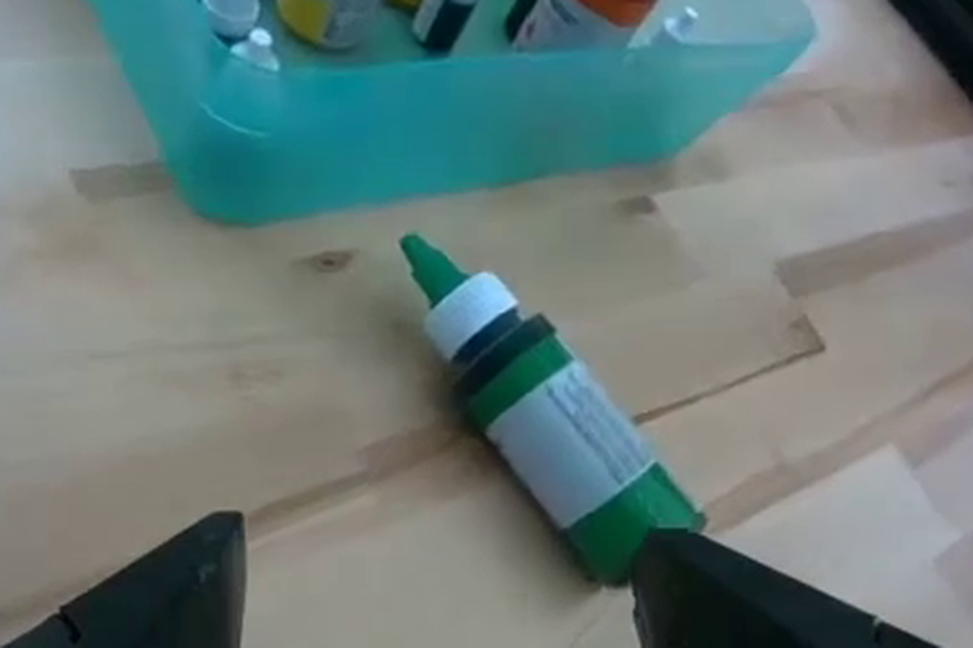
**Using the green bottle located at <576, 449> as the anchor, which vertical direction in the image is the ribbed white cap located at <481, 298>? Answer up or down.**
up

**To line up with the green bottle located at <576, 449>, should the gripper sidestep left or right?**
right

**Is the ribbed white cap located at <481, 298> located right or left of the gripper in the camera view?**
right

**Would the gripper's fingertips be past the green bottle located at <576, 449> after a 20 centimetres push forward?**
yes

